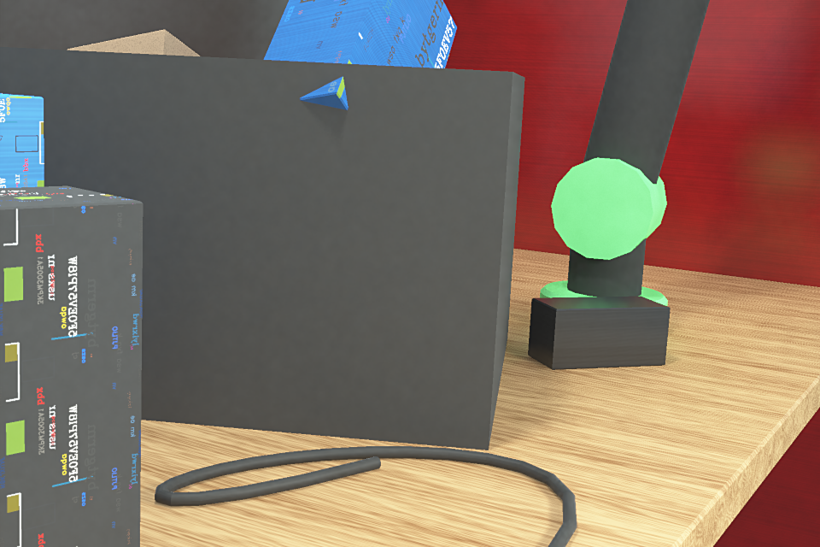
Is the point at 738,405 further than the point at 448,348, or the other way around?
the point at 738,405

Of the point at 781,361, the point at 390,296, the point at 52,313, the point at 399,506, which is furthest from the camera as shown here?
the point at 781,361

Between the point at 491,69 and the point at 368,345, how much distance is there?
0.877 meters

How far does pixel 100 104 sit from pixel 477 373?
27.1 cm

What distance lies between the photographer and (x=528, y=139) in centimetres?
144.5

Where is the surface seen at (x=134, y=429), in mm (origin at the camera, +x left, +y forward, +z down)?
(113, 452, 64)

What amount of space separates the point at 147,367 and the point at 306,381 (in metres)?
0.098

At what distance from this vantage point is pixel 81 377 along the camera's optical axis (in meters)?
0.432

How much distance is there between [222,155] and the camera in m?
0.642

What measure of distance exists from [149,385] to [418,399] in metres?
0.164

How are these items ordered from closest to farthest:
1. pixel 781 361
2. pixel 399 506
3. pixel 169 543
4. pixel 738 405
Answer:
pixel 169 543 < pixel 399 506 < pixel 738 405 < pixel 781 361

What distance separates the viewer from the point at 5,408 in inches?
16.19

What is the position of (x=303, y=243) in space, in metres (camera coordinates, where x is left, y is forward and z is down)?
(0.062, 0.644, -0.018)

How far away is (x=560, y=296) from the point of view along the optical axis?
0.964m

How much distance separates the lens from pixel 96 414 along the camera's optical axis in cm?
43.9

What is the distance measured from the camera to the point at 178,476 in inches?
22.24

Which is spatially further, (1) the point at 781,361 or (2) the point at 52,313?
(1) the point at 781,361

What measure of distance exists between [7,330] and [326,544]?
7.16 inches

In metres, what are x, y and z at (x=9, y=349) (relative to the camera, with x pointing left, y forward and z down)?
(0.148, 0.409, 0.028)

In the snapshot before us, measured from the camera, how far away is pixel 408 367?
0.648 meters

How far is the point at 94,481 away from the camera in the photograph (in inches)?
17.44

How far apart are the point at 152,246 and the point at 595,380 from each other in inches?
13.69
